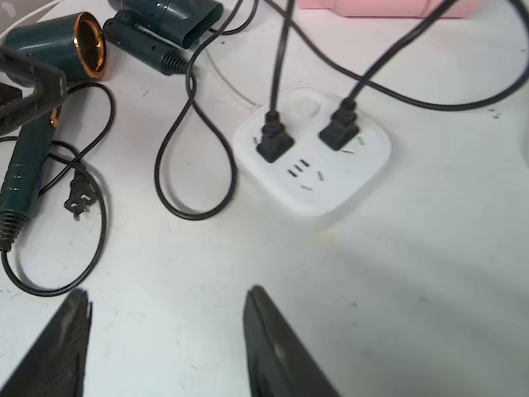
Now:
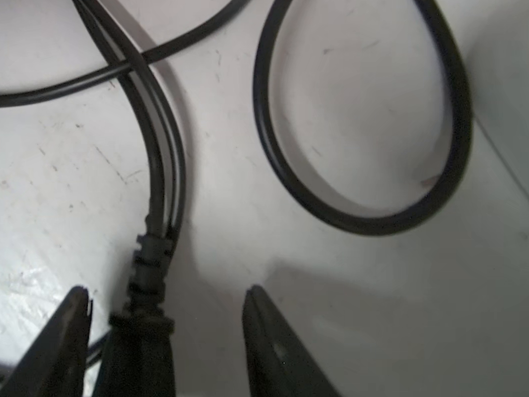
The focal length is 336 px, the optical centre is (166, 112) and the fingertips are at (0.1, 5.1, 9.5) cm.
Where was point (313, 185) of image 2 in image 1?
[182, 209]
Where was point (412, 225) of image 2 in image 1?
[214, 211]
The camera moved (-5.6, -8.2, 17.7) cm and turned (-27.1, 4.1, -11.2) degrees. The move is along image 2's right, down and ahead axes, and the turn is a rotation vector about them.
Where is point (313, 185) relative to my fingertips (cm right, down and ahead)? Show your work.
Match in image 1: (182, 209)
Lens distortion: small
Without the rotation = (182, 209) rotated by (27.1, -4.1, 11.2) degrees = (154, 47)
Shift in x = 154 − 313 = -159 px
Pixels from centre = 154 − 166 = -12 px
Depth = (focal length × move right − pixels from centre × move ahead) ÷ shift = (336 × (-5.6) − (-12) × 17.7) ÷ (-159) = (-1881.6 − (-212.4)) ÷ (-159) = -1669.2 ÷ (-159) = 10.5 cm
Right of the camera ≈ 4.6 cm
Down from the camera ≈ 2.1 cm
Offset = (right, down, depth) − fingertips = (4.6, 2.1, 10.5) − (0.1, 5.1, 9.5) = (4.5, -3.0, 1.0) cm
If I closed now, would that point be between the fingertips? no
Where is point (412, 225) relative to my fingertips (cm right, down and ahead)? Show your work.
Match in image 1: (214, 211)
Lens distortion: small
Without the rotation = (214, 211) rotated by (27.1, -4.1, 11.2) degrees = (184, 54)
Shift in x = 184 − 412 = -228 px
Pixels from centre = 184 − 166 = 18 px
Depth = (focal length × move right − pixels from centre × move ahead) ÷ shift = (336 × (-5.6) − 18 × 17.7) ÷ (-228) = (-1881.6 − 318.6) ÷ (-228) = -2200.2 ÷ (-228) = 9.6 cm
Right of the camera ≈ 7.1 cm
Down from the camera ≈ 3.0 cm
Offset = (right, down, depth) − fingertips = (7.1, 3.0, 9.6) − (0.1, 5.1, 9.5) = (7.0, -2.1, 0.1) cm
If I closed now, would that point be between the fingertips? no
